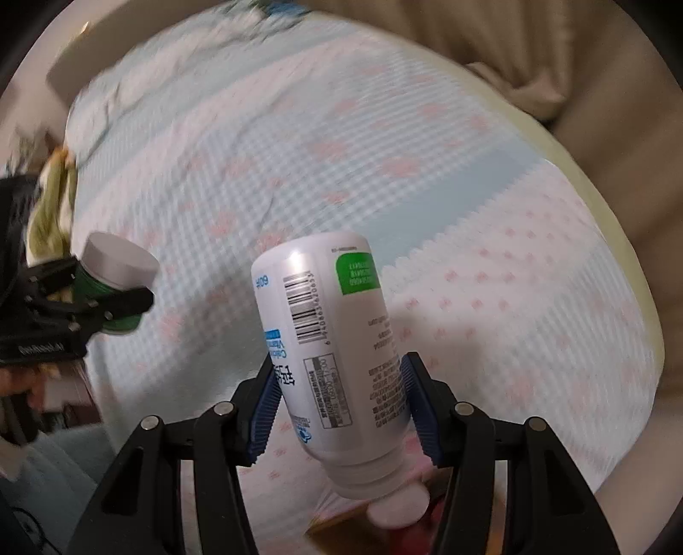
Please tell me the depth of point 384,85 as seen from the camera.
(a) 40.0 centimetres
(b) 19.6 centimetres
(a) 40.0 centimetres
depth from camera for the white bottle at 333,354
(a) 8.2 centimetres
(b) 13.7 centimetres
(a) 8.2 centimetres
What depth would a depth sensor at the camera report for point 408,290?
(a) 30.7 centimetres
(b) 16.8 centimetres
(a) 30.7 centimetres
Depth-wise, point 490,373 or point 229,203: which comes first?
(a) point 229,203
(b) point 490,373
(b) point 490,373
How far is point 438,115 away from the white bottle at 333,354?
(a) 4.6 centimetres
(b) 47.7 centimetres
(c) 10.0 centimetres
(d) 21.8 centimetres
(b) 47.7 centimetres
